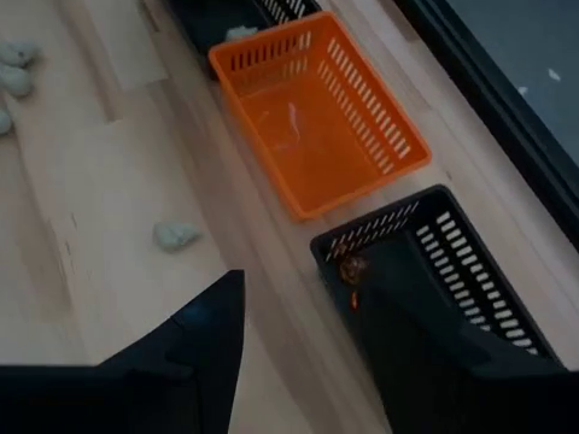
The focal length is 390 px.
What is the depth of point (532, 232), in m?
0.336
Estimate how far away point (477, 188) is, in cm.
34.5
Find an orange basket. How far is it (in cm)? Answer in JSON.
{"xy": [337, 142], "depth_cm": 34.3}
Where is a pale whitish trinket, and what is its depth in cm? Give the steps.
Location: (176, 235)
Opposite edges: (153, 238), (197, 238)
Size in the image = 197 - 153 = 44 px
Physical size ≈ 3.2 cm
Depth = focal length × physical size / size in the image = 390 × 3.2 / 44 = 28.4 cm
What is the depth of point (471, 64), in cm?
37.1
